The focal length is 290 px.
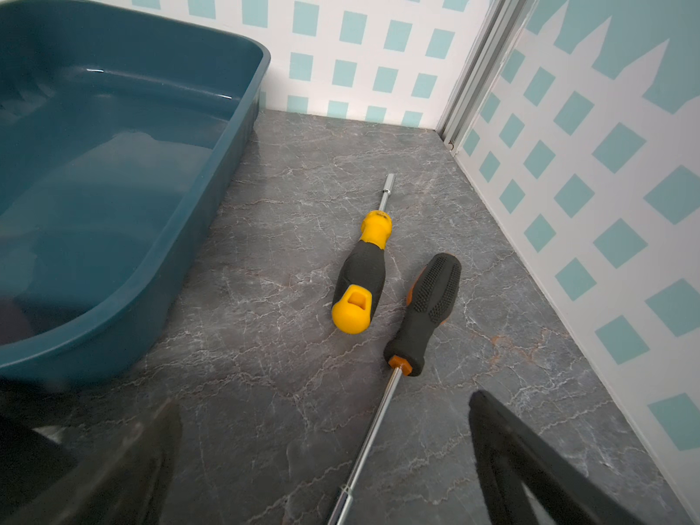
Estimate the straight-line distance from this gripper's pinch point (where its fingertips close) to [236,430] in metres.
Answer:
0.09

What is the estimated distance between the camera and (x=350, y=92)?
0.43 meters

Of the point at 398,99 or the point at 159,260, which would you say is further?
the point at 398,99

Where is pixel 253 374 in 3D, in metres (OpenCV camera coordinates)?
(-0.059, 0.062, 0.173)

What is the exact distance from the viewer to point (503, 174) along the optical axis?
1.347 ft

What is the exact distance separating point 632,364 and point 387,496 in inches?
9.91

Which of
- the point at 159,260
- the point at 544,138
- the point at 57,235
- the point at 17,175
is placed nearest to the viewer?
the point at 159,260

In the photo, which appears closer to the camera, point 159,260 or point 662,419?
point 159,260

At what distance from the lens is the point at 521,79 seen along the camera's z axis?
38.0 centimetres

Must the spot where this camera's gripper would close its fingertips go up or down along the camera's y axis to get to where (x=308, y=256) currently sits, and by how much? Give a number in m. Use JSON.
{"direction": "up", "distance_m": 0.054}

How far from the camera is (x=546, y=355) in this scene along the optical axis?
0.794 ft

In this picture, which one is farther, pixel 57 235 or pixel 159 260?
pixel 57 235

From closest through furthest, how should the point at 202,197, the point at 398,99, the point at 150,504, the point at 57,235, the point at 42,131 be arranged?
the point at 150,504 → the point at 202,197 → the point at 57,235 → the point at 42,131 → the point at 398,99

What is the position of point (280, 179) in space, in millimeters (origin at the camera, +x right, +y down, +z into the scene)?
(-71, -79, 290)

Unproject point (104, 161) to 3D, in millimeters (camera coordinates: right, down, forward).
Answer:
(-225, -86, 246)

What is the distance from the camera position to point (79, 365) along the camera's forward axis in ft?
0.38

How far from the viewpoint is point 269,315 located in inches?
7.77

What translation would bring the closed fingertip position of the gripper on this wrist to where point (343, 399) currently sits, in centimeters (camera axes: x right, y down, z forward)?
(0.4, 2.8, 8.3)

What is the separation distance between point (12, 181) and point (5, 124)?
3.00 inches

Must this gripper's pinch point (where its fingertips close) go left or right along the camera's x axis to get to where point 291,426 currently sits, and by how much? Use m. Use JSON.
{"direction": "left", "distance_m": 0.024}

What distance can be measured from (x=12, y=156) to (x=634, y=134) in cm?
53.0

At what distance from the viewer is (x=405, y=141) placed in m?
0.40

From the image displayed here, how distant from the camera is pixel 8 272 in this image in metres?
0.17

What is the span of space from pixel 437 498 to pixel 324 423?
68 millimetres

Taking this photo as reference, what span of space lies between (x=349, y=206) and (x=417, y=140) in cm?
18.9

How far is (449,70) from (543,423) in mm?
421

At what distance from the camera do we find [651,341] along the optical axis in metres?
0.26
